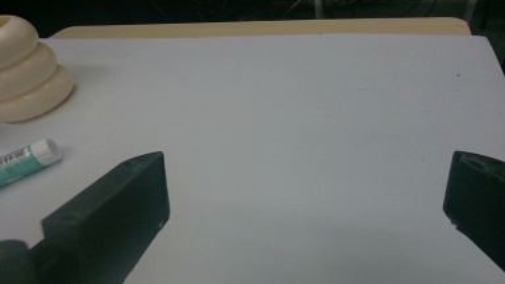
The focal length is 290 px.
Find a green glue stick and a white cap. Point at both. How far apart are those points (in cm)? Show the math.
Green glue stick: at (28, 159), depth: about 27.7 cm
White cap: at (45, 150), depth: about 28.1 cm
Gap in the image plane: about 1.6 cm
Depth gap = 28.1 - 27.7 = 0.4 cm
Distance = sqrt(gap in the image plane^2 + depth gap^2) = sqrt(1.6^2 + 0.4^2) = 1.6 cm
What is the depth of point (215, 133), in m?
0.291
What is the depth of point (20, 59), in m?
0.327
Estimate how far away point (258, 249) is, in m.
0.200
